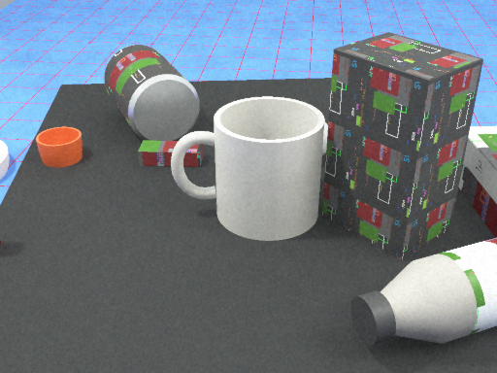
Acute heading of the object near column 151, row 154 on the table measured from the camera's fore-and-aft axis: 87 degrees
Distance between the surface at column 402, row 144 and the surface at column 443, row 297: 115mm
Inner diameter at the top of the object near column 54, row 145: 38mm
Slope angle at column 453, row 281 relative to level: 27 degrees
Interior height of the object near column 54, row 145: 20mm
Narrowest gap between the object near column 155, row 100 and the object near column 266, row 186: 111mm
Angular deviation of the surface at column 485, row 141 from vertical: 90 degrees
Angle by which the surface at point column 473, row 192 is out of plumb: 0 degrees
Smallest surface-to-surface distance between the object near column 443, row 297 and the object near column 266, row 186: 106mm
